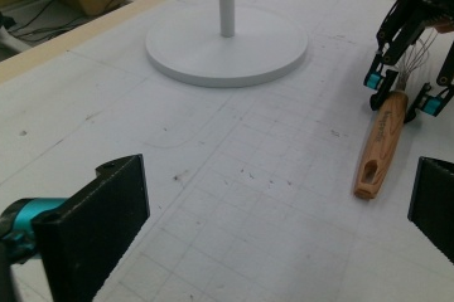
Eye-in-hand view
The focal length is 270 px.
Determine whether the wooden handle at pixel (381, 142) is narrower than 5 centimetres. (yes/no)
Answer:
yes
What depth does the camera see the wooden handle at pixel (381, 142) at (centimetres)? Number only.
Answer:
22.1
